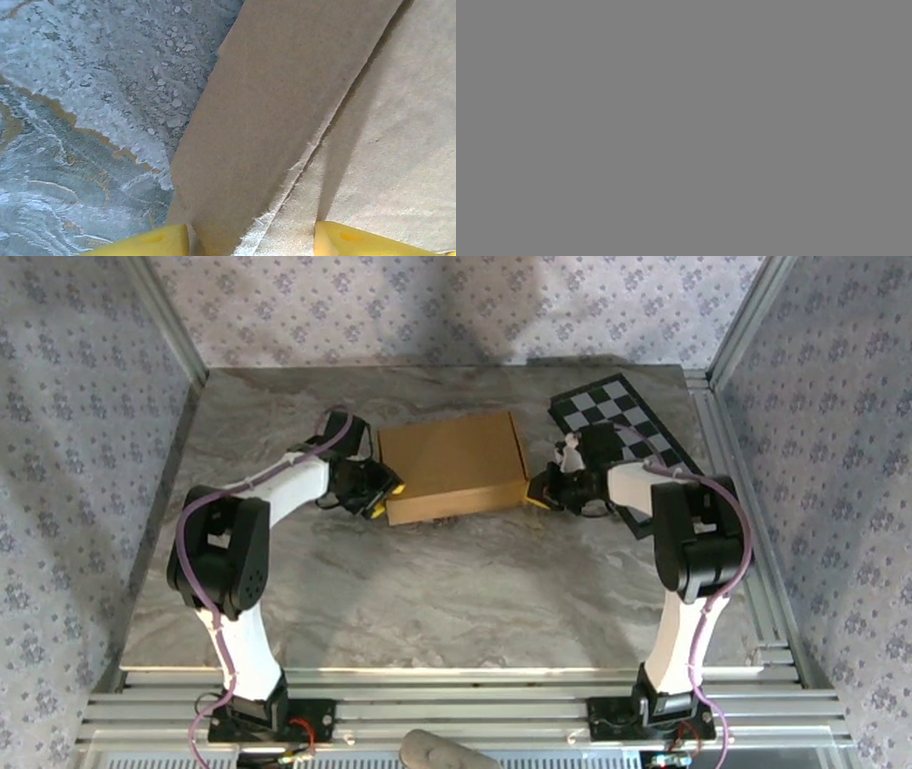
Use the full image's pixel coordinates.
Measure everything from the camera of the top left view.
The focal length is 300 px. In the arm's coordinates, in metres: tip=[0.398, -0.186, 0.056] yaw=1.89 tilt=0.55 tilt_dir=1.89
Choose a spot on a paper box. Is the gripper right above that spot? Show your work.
Paper box: at (317, 96)
Going straight down, the gripper lands at: (249, 238)
Error right in the image ~ 0.013 m
Error up in the image ~ 0.047 m
Image right, in the arm's axes = (cos(yaw), sin(yaw)) = (cos(1.89), sin(1.89)) = (-0.314, 0.949)
Image up, in the arm's axes = (-sin(yaw), cos(yaw)) = (-0.949, -0.314)
Move = error right * image right + error up * image up = 0.013 * (-0.314, 0.949) + 0.047 * (-0.949, -0.314) = (-0.049, -0.002) m
Goal = tip + move = (0.398, -0.186) + (-0.049, -0.002) = (0.349, -0.188) m
Length of the move = sqrt((-0.049)**2 + (-0.002)**2) = 0.049 m
Lined up (within 0.02 m)? 0.049 >= 0.02, so no
